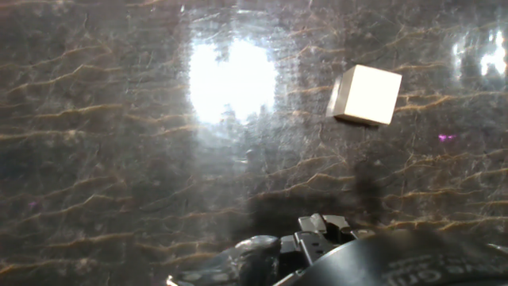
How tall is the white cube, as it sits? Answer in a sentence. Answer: It's 5.1 centimetres tall.
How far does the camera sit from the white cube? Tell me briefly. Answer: Roughly 36.9 centimetres from the viewpoint.
